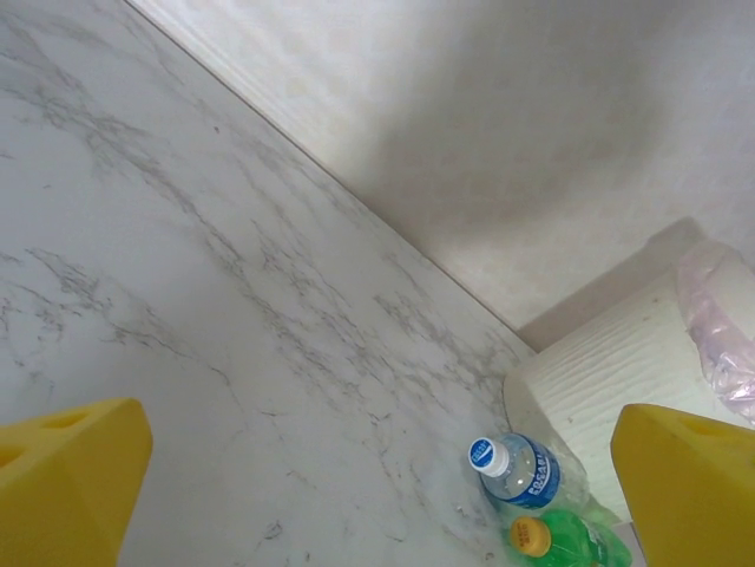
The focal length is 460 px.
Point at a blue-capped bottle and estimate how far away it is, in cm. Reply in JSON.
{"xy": [523, 475], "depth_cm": 41.6}
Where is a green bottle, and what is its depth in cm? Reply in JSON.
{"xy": [557, 538], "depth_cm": 40.8}
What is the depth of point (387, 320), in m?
0.49
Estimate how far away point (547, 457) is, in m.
0.44
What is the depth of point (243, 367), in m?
0.31
